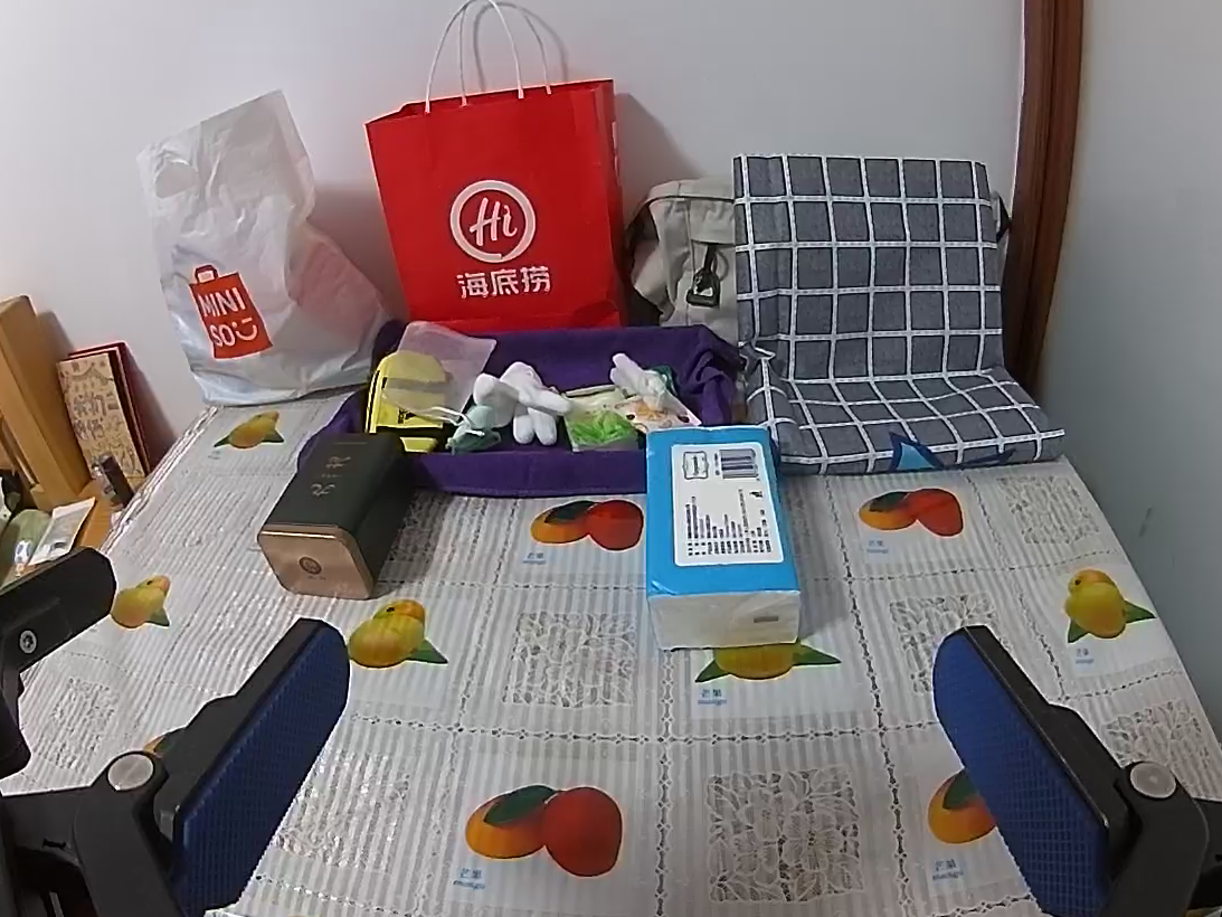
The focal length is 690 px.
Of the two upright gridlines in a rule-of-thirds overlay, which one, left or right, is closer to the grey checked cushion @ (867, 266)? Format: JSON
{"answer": "right"}
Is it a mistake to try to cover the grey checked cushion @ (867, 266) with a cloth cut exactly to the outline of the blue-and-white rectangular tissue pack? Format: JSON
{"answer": "yes"}
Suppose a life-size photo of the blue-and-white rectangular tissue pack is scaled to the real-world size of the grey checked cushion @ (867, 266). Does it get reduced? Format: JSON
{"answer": "no"}
